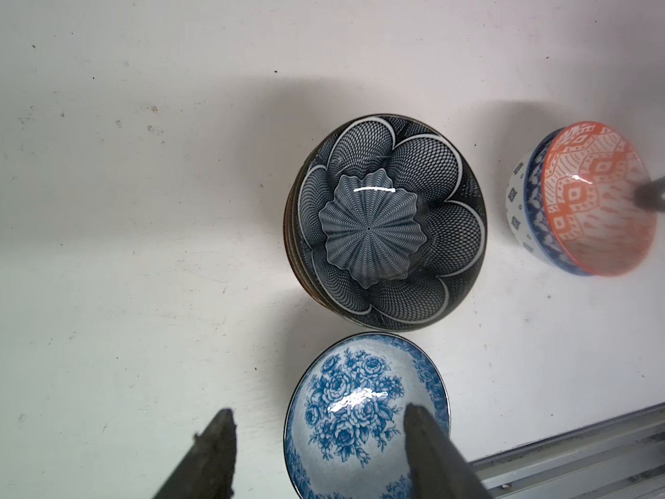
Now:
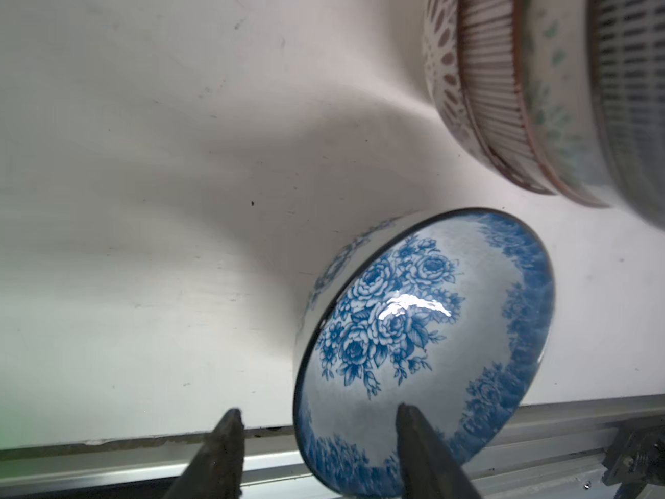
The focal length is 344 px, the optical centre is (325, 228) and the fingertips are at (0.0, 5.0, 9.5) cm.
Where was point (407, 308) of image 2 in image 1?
[370, 397]
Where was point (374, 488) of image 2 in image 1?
out of view
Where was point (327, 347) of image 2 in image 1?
[322, 438]
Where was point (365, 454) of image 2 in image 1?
out of view
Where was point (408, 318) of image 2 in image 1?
[374, 403]
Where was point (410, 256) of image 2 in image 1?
[355, 363]
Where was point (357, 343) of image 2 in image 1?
[345, 430]
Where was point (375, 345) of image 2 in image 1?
[358, 428]
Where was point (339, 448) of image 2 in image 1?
out of view
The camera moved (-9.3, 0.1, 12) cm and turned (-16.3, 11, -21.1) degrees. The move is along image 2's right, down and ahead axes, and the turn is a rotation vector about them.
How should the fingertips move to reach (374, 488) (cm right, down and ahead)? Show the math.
Match in image 1: out of view, so can't triangulate
Depth ≈ 14.0 cm
Right of the camera ≈ 2.0 cm
Down from the camera ≈ 9.9 cm
From the fingertips = (right, down, depth) − fingertips = (2.0, 9.9, 14.0) − (0.0, 5.0, 9.5) = (2.0, 4.9, 4.5) cm
Between the fingers? no
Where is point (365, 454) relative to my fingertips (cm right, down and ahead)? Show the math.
Match in image 1: out of view, so can't triangulate
Depth ≈ 14.9 cm
Right of the camera ≈ 1.8 cm
Down from the camera ≈ 9.2 cm
From the fingertips = (right, down, depth) − fingertips = (1.8, 9.2, 14.9) − (0.0, 5.0, 9.5) = (1.8, 4.2, 5.4) cm
Between the fingers? no
